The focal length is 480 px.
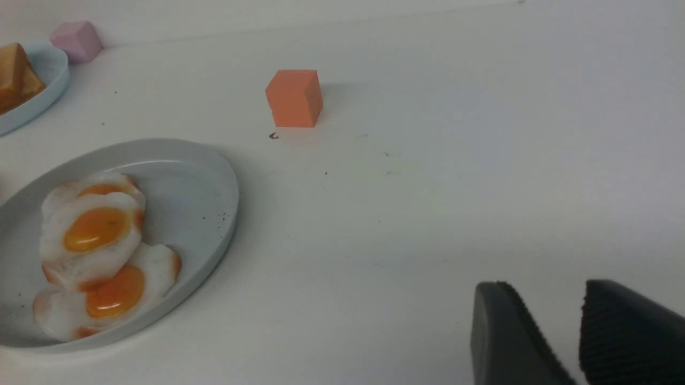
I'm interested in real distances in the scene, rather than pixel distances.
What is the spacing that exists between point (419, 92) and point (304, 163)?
12.6 centimetres

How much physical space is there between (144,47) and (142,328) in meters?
0.404

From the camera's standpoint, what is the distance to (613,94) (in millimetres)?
382

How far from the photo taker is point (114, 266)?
30.0cm

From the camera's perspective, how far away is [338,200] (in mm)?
340

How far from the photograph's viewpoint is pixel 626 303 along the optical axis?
101 millimetres

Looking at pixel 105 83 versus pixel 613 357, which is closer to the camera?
pixel 613 357

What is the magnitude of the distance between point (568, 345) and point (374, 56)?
0.330m

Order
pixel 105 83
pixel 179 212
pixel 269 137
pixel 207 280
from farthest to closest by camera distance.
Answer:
pixel 105 83
pixel 269 137
pixel 179 212
pixel 207 280

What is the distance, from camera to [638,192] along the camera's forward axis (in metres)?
0.306

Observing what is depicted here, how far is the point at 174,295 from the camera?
0.918 ft

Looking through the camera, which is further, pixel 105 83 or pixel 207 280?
pixel 105 83

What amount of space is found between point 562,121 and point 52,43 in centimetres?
53.3

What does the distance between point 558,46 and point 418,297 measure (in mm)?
301

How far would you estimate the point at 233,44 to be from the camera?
21.36 inches

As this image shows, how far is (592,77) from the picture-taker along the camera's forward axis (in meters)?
0.402

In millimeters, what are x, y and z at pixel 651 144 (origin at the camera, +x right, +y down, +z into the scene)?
(206, -39, 337)

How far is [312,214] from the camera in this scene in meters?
0.334

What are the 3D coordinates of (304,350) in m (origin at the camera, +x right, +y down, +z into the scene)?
(-0.026, 0.080, 0.261)

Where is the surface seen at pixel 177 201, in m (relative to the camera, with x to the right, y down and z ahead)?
(-0.129, 0.000, 0.360)

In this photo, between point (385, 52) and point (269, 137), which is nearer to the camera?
point (269, 137)

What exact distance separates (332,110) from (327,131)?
0.031m

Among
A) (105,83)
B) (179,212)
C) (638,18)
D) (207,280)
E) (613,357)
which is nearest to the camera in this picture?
(613,357)
